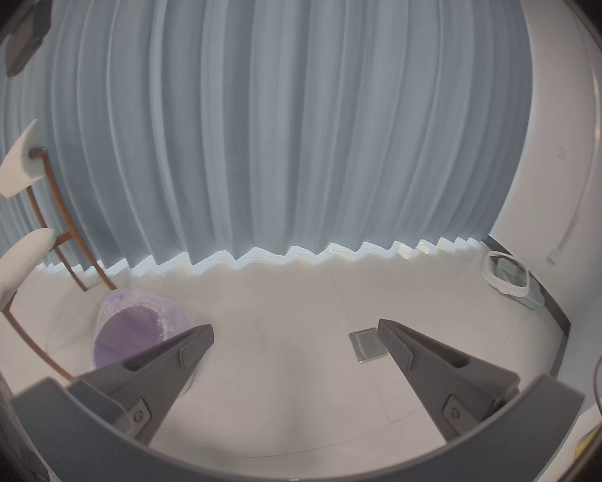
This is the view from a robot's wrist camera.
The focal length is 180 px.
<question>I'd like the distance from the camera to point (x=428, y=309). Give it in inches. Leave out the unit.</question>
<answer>24.9</answer>
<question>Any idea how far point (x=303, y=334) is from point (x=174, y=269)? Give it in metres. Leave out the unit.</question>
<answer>0.678</answer>
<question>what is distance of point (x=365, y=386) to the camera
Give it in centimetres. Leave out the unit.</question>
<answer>42.2</answer>
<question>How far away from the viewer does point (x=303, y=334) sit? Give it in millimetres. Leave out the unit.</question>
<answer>561</answer>
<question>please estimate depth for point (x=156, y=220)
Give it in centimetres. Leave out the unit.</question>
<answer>65.1</answer>
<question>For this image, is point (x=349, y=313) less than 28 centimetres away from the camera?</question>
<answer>no</answer>
